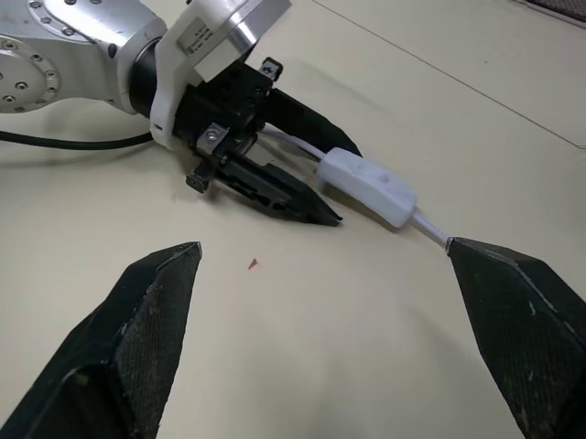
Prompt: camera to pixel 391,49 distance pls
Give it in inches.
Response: 12.8

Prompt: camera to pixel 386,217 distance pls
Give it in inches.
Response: 8.1

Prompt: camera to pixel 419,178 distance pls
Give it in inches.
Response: 9.2

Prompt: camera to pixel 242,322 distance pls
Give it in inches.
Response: 6.8

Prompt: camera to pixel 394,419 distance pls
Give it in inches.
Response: 5.7

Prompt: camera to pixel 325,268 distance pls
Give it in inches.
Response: 7.6

